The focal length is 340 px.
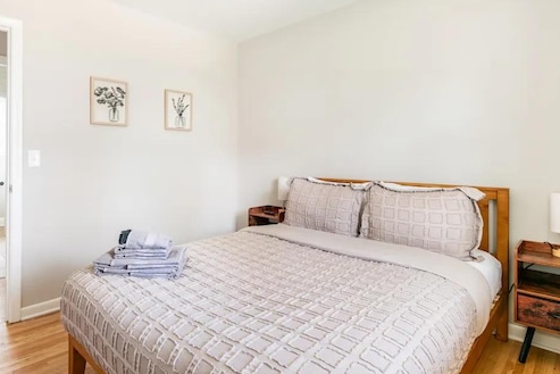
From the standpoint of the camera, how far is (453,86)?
2473 millimetres

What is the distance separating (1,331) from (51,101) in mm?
1644

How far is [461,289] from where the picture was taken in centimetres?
167

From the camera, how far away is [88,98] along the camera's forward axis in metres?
2.62

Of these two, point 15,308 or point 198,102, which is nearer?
point 15,308

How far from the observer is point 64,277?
2632 millimetres

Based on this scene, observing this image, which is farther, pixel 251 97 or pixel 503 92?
pixel 251 97

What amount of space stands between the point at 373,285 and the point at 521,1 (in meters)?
2.05

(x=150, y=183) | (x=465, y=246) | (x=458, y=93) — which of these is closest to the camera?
(x=465, y=246)

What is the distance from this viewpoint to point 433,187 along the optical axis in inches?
100

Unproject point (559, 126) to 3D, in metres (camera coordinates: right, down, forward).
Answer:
(1.65, -0.37, 2.16)

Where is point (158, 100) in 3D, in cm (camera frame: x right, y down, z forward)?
(-115, -82, 310)

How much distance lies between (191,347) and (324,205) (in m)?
1.68

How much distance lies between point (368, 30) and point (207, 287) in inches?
95.5

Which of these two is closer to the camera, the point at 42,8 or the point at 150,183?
the point at 42,8

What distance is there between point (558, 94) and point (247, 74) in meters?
2.70

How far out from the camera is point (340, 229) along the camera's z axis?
99.0 inches

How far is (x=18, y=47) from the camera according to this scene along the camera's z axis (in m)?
2.22

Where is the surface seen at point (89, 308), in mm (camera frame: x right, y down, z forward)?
(-830, 525, 1447)

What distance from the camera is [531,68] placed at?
7.27ft

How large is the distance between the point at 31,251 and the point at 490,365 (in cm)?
309

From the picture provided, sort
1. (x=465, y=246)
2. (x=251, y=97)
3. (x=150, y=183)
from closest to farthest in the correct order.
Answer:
(x=465, y=246), (x=150, y=183), (x=251, y=97)

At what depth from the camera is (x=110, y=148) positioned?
9.17ft
